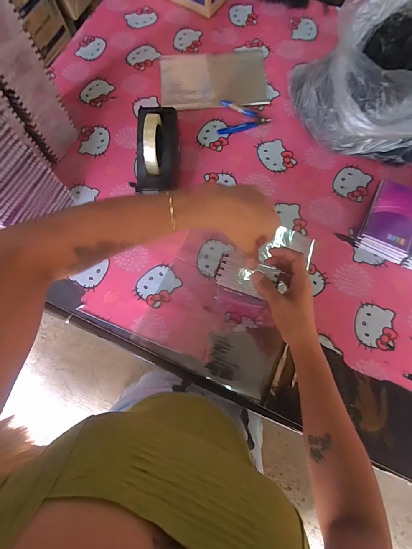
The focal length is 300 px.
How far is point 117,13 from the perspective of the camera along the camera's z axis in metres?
0.825

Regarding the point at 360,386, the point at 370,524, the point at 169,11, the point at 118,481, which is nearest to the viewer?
the point at 118,481

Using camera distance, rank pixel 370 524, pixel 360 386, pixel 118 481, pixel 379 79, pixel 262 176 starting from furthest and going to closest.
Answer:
pixel 262 176 → pixel 360 386 → pixel 379 79 → pixel 370 524 → pixel 118 481

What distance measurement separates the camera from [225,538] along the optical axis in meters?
0.199

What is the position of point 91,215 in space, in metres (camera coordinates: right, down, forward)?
(-0.114, -0.059, 0.293)

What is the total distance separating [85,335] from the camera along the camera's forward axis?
1464mm

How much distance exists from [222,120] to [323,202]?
0.305 metres

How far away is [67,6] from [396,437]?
273.0 cm

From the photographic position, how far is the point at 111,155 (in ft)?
2.224

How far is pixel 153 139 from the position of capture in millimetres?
534

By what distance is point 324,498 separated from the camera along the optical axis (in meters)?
0.355

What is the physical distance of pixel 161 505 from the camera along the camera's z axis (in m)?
0.201

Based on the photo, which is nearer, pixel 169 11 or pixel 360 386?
pixel 360 386

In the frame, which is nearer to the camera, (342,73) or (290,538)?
(290,538)

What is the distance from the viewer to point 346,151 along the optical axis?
606 millimetres

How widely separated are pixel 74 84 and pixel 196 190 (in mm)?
633

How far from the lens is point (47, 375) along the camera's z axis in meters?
1.442

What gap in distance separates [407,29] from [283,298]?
0.502m

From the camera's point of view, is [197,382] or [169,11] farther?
[169,11]

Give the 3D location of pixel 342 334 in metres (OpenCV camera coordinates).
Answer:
(0.250, 0.110, 0.541)

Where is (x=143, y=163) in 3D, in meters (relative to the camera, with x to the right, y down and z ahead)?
(-0.119, -0.212, 0.563)

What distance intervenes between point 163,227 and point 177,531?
258mm

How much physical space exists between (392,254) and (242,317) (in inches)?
12.13
